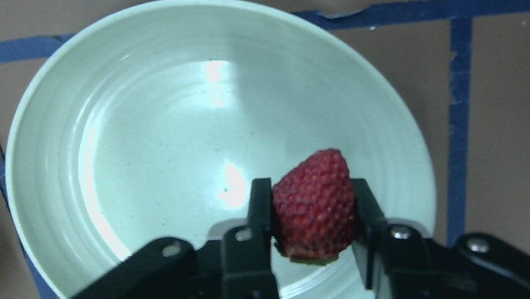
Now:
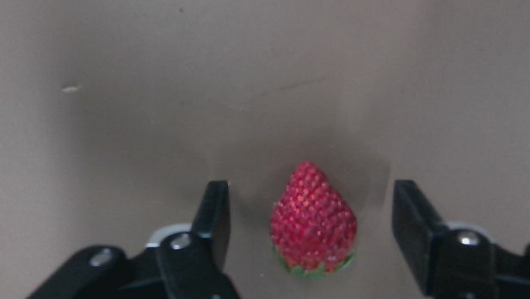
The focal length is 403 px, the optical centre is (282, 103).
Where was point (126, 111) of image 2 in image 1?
out of view
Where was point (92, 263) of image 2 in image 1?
on the gripper
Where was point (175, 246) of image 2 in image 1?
on the gripper
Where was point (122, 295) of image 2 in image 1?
on the gripper
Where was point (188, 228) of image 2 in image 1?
on the gripper
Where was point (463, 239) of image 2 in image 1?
on the gripper
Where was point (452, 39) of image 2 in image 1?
out of view
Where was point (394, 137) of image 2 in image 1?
out of view
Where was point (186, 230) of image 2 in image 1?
on the gripper
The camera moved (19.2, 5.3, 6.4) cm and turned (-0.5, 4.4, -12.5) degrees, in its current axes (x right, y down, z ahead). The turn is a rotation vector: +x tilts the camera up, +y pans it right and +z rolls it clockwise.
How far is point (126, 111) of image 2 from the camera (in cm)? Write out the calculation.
Same point in image 1: out of view, so can't triangulate
Depth by eye ≈ 14.6 cm
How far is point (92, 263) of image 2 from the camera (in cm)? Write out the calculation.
Same point in image 1: it moves with the camera, so can't triangulate
Depth by eye ≈ 9.8 cm
